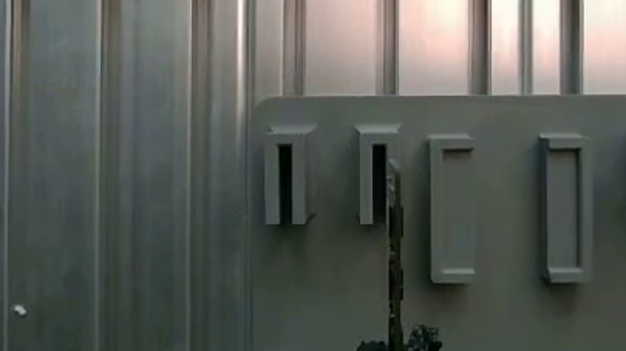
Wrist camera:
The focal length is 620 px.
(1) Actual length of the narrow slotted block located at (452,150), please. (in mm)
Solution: 58 mm
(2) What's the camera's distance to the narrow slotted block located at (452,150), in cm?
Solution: 24.7 cm
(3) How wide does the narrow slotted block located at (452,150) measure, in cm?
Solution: 1.8 cm
